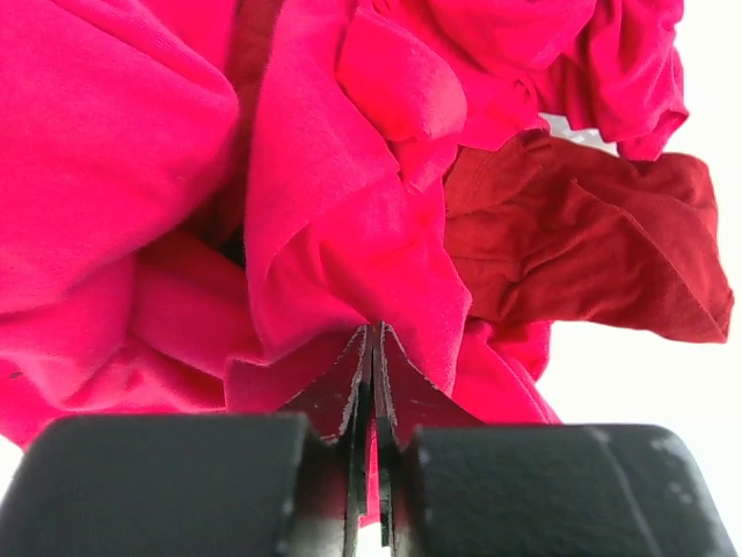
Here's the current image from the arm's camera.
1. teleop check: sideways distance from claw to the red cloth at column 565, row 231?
From here, 0.121 metres right.
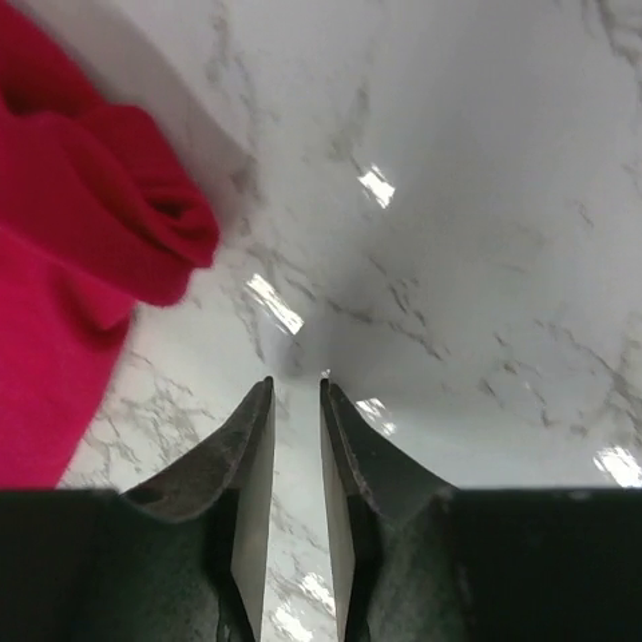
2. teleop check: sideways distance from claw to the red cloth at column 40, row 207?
From here, 0.051 metres left.
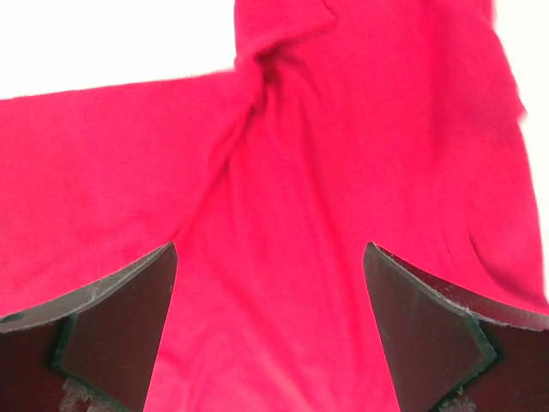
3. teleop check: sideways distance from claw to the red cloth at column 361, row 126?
From here, 0.069 metres right.
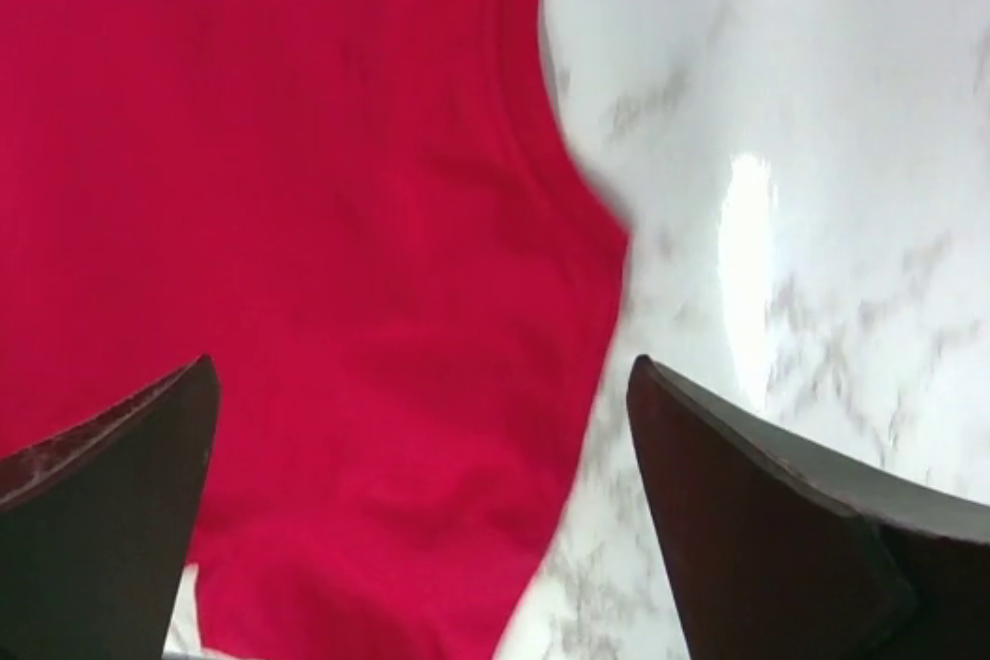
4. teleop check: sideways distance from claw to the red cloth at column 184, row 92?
From here, 0.109 metres left.
